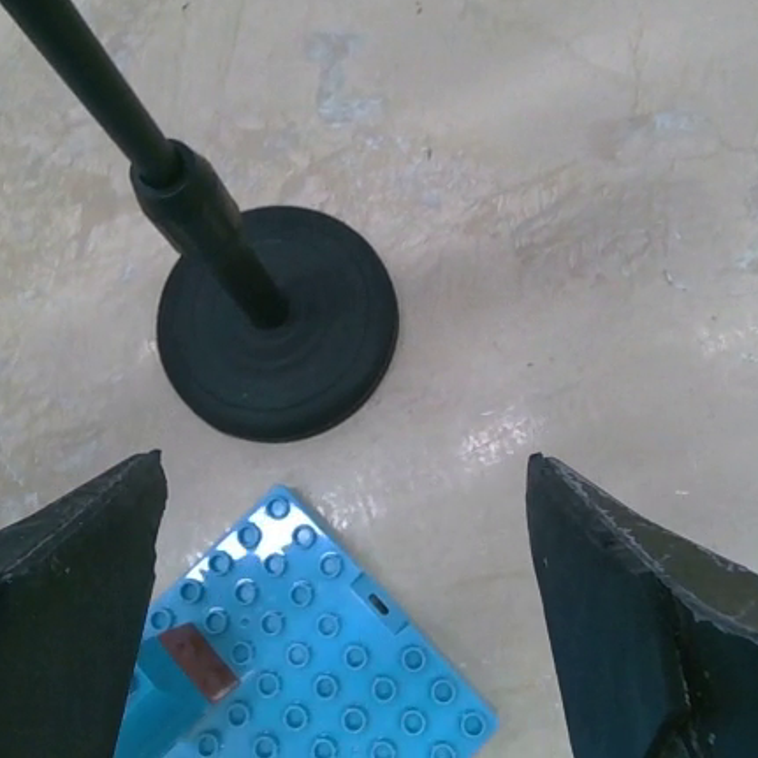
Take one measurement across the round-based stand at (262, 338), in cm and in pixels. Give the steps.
Physical size ~ 10.6 cm
Endpoints: (183, 398), (375, 255)
Apparent size = sqrt((375 - 183)**2 + (398 - 255)**2) = 239 px
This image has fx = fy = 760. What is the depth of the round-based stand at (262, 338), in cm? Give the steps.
Distance from the camera = focal length * physical size / apparent size = 760 * 10.6 / 239 = 33.7 cm
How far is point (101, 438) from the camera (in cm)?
34.5
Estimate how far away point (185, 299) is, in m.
0.344
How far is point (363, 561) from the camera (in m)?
0.322
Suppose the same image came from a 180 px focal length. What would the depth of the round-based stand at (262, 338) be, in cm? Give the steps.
Distance from the camera = focal length * physical size / apparent size = 180 * 10.6 / 239 = 8.0 cm
